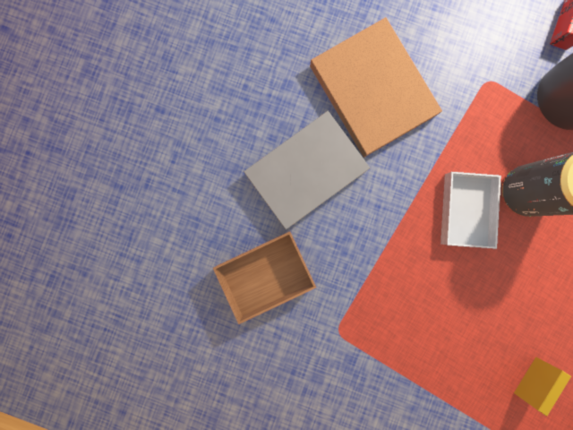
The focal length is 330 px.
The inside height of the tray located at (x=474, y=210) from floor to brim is 1.8 centimeters.
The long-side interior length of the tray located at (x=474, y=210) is 9.7 centimeters.
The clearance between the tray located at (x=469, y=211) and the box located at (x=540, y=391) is 16.6 centimeters.
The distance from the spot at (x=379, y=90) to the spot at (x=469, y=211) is 21.5 centimeters.
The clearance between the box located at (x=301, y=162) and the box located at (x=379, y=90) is 0.7 centimeters.
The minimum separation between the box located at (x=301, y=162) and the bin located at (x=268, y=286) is 0.4 centimeters.
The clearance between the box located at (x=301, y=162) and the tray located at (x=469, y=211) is 11.3 centimeters.
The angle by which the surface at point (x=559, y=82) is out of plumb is 3 deg.
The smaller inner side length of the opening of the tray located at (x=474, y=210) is 6.4 centimeters.
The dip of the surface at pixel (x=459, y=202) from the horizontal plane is 0 deg.
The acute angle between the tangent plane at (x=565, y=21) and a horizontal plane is 90 deg.
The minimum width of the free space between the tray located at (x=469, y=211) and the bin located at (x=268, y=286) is 18.9 centimeters.
